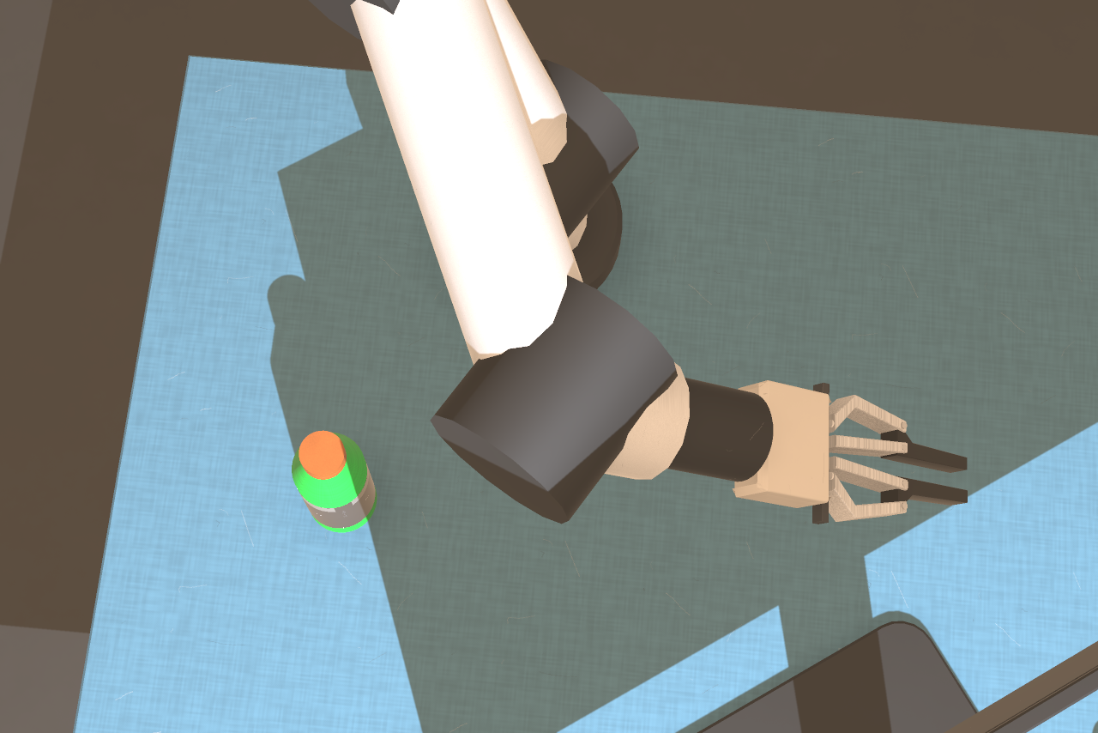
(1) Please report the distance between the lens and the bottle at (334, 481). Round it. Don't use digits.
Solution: One hundred seventeen centimetres.
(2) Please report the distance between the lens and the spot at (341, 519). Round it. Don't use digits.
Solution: One hundred twenty-three centimetres.
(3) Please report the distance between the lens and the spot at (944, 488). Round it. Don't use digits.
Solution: One hundred eighteen centimetres.
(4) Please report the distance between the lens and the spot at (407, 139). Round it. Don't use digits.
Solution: One hundred one centimetres.
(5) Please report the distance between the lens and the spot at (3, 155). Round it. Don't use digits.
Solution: Two hundred fourteen centimetres.
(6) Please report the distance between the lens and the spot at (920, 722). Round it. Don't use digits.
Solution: One hundred twenty-three centimetres.
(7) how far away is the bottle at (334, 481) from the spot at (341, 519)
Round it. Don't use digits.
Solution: Seven centimetres.
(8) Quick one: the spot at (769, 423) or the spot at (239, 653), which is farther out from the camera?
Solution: The spot at (239, 653).
